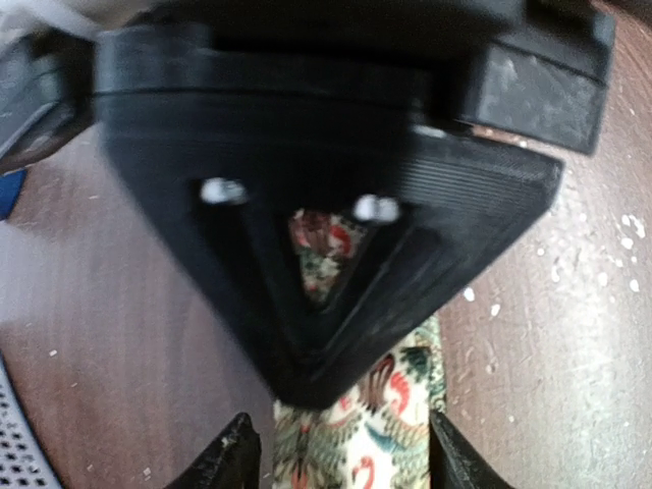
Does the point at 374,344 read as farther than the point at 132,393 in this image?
No

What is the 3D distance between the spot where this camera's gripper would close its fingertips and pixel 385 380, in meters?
0.03

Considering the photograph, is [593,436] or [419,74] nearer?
[419,74]

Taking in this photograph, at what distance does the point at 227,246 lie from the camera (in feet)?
0.18

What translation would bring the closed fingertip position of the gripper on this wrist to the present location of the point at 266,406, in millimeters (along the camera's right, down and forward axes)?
(-27, 4, 24)

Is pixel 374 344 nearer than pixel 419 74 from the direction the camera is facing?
No

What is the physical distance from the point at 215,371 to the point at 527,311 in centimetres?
11.7

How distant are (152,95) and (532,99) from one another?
0.144 feet

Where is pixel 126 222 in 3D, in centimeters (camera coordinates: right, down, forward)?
(-11.6, -1.8, 16.5)

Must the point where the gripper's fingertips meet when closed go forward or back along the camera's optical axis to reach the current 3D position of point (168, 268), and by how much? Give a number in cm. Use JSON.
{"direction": "forward", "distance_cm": 5.3}

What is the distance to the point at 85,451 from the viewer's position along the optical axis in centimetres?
14.2

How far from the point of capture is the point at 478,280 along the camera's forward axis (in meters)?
0.10

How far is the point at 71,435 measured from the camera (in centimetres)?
14.9

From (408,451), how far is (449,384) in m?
0.03

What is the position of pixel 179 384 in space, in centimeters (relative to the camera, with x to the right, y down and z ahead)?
(-6.8, 5.6, 13.1)

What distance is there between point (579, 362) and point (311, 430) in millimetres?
86

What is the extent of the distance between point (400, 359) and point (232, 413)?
0.249ft

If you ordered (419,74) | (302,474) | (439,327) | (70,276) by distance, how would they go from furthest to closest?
(70,276), (439,327), (302,474), (419,74)

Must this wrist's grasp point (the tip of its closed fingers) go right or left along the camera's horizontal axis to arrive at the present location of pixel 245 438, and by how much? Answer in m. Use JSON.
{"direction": "left", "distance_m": 0.026}

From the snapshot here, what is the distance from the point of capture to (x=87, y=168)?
0.647ft

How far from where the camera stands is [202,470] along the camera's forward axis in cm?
6.2

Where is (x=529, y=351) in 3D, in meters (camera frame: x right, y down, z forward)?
(0.061, 0.031, 0.094)

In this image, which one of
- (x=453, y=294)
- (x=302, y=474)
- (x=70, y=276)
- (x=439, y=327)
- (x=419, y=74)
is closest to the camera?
(x=419, y=74)

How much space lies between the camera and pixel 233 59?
0.108 feet

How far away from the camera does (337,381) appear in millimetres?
75

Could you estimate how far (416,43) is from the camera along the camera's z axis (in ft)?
0.10

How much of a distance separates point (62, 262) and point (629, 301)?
0.30 m
